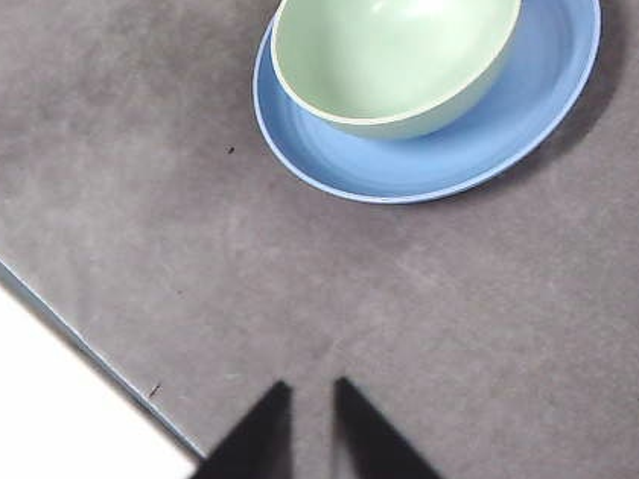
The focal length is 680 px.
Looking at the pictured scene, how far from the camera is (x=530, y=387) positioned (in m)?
0.325

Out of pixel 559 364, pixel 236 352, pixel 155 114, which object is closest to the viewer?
pixel 559 364

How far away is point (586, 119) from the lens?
366 millimetres

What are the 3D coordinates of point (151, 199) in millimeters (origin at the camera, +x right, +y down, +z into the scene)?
(-111, -26, 452)

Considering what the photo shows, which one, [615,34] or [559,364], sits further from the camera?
[615,34]

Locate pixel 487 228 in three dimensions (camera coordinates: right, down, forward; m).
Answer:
(0.088, -0.006, 0.363)

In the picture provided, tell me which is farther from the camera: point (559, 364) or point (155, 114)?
point (155, 114)

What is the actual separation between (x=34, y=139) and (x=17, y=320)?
0.144m

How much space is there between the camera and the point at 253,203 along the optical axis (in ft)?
1.389

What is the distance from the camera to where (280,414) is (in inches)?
4.26

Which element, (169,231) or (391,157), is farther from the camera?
(169,231)

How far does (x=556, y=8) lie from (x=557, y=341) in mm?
189

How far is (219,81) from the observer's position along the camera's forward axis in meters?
0.472

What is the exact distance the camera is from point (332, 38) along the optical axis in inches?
16.14

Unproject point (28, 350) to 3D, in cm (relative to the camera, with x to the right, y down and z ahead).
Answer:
(-18.8, 7.2, 44.1)

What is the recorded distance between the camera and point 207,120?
462mm

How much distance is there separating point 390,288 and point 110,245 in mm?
194

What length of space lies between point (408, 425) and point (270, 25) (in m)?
0.274

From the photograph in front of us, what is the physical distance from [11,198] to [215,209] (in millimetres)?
174

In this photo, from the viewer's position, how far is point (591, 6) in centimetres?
36.0

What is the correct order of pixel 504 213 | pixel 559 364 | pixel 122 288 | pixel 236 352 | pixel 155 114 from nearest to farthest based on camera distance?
pixel 559 364 < pixel 504 213 < pixel 236 352 < pixel 122 288 < pixel 155 114

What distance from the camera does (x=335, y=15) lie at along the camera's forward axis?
408 millimetres

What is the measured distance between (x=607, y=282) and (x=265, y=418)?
268 mm
